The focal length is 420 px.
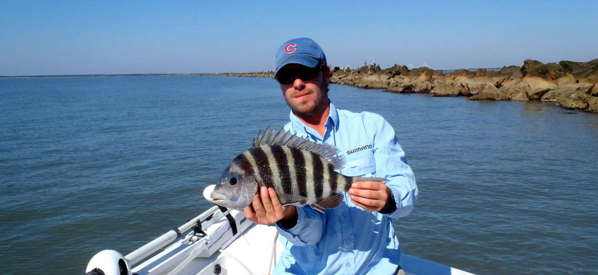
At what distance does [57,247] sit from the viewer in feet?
25.3

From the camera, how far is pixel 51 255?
7.43 meters

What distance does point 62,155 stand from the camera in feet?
47.8

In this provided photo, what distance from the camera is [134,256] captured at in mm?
3169

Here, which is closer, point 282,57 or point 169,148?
point 282,57

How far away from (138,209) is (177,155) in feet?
16.4

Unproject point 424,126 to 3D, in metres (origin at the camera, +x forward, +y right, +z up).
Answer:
(20.42, 6.13, 0.52)

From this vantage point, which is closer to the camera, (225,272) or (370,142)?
(370,142)

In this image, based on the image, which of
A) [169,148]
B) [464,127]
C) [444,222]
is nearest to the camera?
[444,222]

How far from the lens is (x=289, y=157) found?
7.07 feet

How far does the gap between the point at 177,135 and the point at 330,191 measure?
689 inches

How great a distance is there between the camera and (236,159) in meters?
2.13

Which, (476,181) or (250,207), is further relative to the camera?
(476,181)

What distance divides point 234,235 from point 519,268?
4.74 meters

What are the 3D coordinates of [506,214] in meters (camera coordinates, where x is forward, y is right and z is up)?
(8.50, 4.21, -1.55)

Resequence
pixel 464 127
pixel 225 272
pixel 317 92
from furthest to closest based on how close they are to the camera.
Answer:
pixel 464 127 → pixel 225 272 → pixel 317 92

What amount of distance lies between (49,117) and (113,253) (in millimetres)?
27490

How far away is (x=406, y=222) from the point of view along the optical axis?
8244mm

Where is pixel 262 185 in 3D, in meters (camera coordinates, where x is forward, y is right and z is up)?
(2.12, -0.18, -0.24)

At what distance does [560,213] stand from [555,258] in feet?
6.71

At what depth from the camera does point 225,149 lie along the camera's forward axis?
49.8 ft

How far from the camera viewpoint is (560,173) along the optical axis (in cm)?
1135

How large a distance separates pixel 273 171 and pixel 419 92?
45.0m
